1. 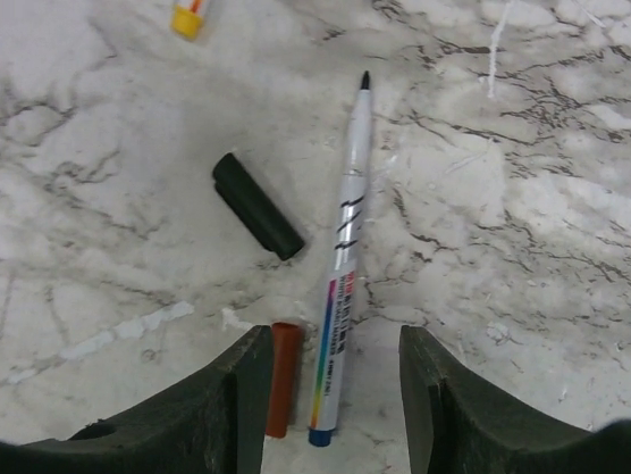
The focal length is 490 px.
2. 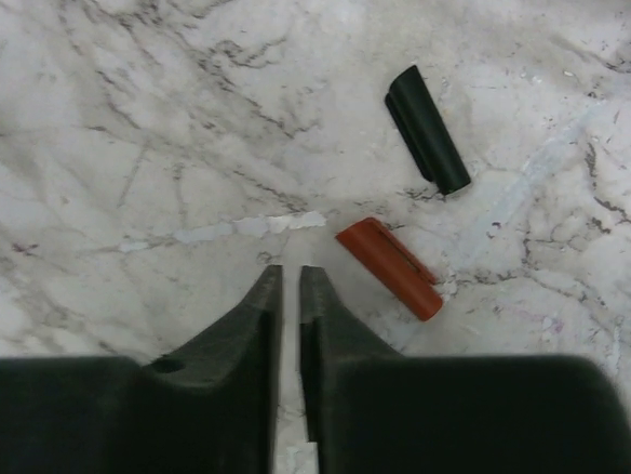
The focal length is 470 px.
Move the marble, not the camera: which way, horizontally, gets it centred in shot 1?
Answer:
left
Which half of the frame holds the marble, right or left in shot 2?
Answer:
left
